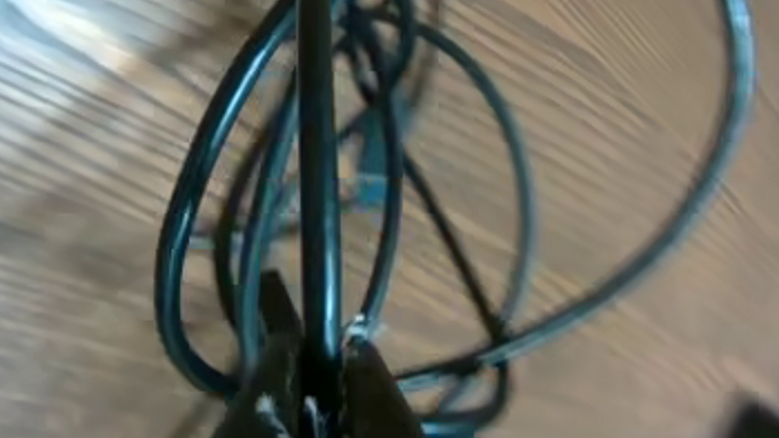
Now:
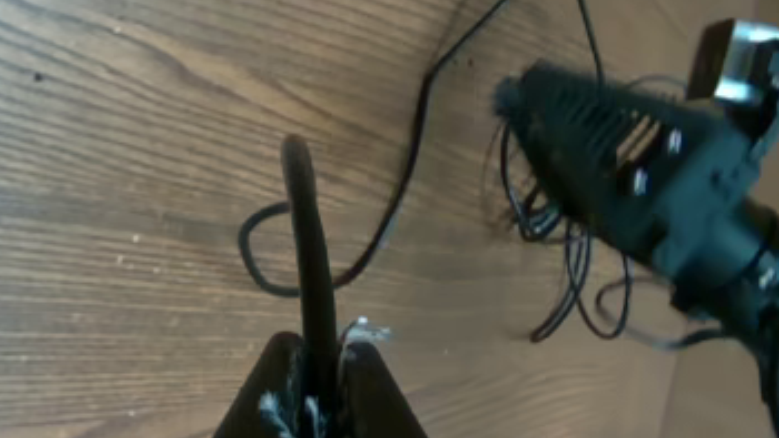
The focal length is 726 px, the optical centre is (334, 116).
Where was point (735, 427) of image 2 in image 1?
out of view
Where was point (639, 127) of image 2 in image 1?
moved
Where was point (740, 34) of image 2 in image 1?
moved
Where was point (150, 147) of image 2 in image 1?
out of view
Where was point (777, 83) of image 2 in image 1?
moved
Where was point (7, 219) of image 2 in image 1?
out of view
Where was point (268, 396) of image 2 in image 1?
on the gripper
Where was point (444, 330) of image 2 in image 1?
out of view
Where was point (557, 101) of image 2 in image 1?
moved
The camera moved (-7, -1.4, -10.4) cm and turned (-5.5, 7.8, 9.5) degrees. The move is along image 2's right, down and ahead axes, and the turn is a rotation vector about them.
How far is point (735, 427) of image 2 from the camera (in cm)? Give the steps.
Same point in image 1: out of view, so can't triangulate
Estimated depth ≈ 92.2 cm
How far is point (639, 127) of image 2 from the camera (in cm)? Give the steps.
Same point in image 1: it moved, so can't triangulate
Estimated depth ≈ 31.2 cm
